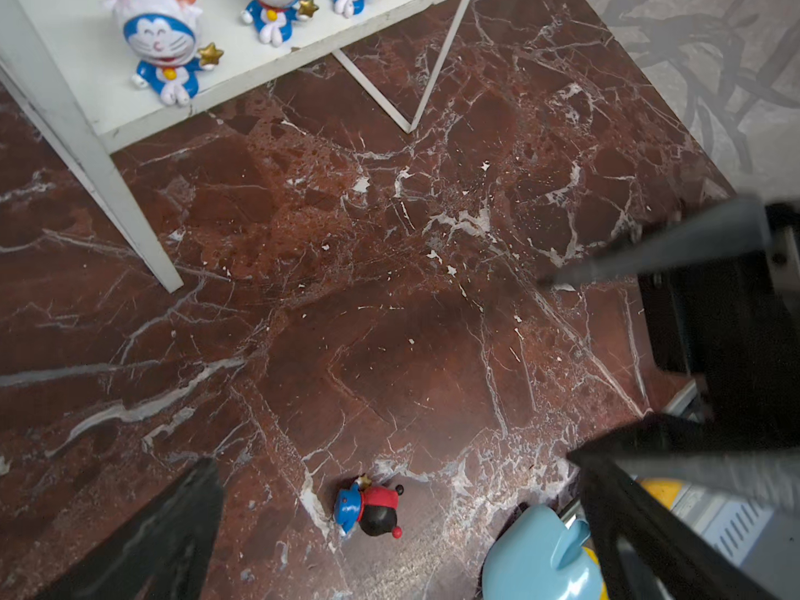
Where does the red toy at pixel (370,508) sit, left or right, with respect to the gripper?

My answer: left.

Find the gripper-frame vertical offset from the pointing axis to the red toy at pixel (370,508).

Go 170 mm down.

